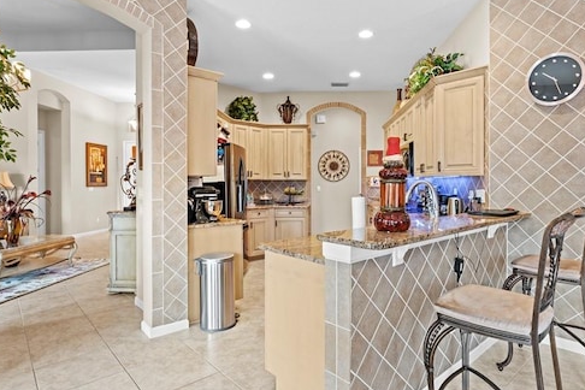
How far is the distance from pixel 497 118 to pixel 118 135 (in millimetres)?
8571

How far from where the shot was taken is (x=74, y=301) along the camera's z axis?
12.5 ft

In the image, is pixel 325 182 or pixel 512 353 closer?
pixel 512 353

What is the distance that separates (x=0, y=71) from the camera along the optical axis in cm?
261

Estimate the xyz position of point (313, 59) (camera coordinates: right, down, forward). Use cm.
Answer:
(32, -196, 493)

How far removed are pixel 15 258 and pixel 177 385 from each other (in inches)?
140

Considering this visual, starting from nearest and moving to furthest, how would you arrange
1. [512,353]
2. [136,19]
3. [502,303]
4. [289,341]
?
[502,303]
[289,341]
[512,353]
[136,19]

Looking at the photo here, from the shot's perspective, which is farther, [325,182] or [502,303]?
[325,182]

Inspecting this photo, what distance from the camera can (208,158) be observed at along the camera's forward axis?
10.9 feet

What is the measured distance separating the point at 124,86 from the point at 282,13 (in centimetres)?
505

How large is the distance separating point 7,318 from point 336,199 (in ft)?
17.1

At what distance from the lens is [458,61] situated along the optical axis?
361 centimetres

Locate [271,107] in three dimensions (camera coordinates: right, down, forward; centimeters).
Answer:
(-40, -174, 684)

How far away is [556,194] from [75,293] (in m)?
4.91

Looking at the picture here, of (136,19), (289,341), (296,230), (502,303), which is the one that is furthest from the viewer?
(296,230)

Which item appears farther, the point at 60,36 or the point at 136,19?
the point at 60,36

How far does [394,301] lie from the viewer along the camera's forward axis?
1.75 meters

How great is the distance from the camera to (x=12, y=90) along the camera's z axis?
2725mm

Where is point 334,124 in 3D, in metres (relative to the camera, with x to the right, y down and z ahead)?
(0.86, -1.44, 6.96)

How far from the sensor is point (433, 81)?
3.28 m

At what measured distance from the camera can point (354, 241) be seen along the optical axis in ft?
4.78

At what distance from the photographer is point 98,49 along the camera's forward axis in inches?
189

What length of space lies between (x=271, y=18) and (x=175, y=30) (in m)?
1.12
